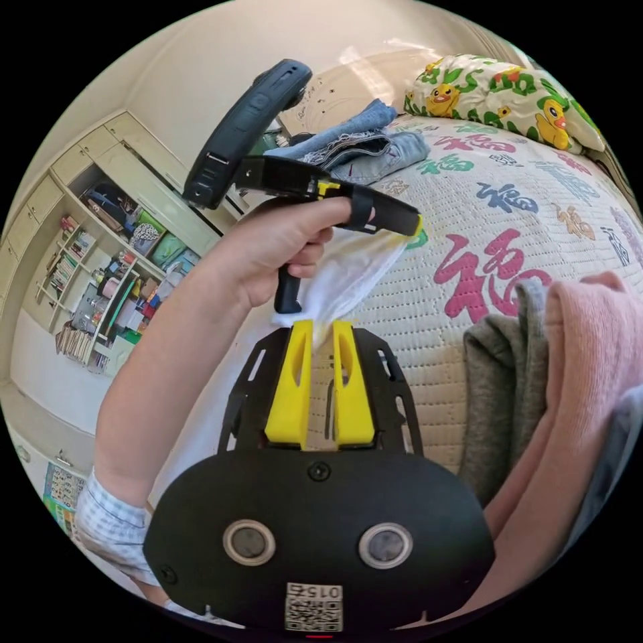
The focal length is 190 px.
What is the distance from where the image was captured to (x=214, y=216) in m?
2.46

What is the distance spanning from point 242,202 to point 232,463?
101.62 inches

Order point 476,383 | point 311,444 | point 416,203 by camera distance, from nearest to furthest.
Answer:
1. point 476,383
2. point 311,444
3. point 416,203

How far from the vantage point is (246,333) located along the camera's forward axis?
30.4cm

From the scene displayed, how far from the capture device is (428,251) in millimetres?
205

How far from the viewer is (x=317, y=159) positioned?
0.31 m

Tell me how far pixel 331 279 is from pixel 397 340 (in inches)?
5.33

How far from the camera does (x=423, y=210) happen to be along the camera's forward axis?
0.792 ft

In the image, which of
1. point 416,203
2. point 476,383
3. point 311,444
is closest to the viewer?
point 476,383

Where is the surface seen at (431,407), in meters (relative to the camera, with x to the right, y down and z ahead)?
(0.091, 0.067, 0.134)

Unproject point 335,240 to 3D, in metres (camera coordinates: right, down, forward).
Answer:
(0.024, -0.153, 0.310)

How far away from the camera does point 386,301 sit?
0.673 feet

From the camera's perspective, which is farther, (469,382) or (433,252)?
(433,252)

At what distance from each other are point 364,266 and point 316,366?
0.485ft

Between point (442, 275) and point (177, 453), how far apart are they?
0.53 m

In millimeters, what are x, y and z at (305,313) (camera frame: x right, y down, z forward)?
(-22, -19, 249)

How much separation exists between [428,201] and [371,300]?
217 mm

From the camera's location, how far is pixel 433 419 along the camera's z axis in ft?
0.42

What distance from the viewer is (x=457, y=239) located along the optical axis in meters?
0.19

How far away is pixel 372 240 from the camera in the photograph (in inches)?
10.39

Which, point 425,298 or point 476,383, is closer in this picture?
point 476,383

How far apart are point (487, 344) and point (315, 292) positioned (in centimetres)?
21.7

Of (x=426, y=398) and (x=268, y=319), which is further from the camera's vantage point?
(x=268, y=319)
